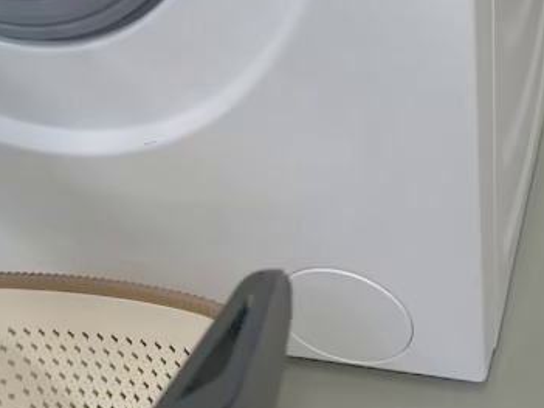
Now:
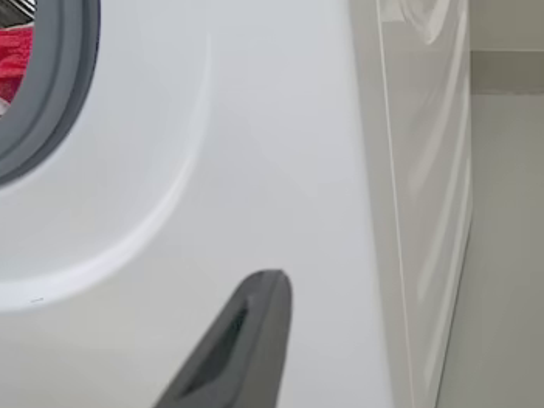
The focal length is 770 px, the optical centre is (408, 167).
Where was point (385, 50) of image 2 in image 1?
out of view
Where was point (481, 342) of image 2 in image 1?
out of view
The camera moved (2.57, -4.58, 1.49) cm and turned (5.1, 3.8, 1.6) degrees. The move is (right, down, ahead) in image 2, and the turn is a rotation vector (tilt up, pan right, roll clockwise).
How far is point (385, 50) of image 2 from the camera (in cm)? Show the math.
Match in image 1: out of view, so can't triangulate
Depth by eye ≈ 36.8 cm
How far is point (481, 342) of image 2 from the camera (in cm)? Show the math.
Match in image 1: out of view, so can't triangulate
Depth by eye ≈ 68.4 cm
